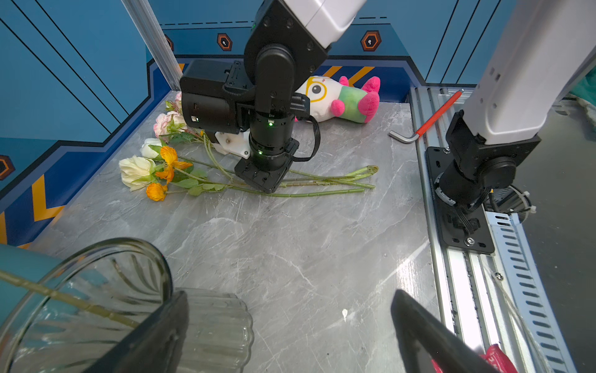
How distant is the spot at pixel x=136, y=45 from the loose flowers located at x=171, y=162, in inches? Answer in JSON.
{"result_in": 16.8}
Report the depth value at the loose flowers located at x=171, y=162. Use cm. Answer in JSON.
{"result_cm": 39.8}
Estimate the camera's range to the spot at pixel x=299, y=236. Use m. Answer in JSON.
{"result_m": 0.358}
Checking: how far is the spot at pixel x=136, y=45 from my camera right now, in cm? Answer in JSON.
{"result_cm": 58.7}
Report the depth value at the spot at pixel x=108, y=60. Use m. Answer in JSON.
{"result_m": 0.525}
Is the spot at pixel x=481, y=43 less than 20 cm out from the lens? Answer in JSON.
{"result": false}
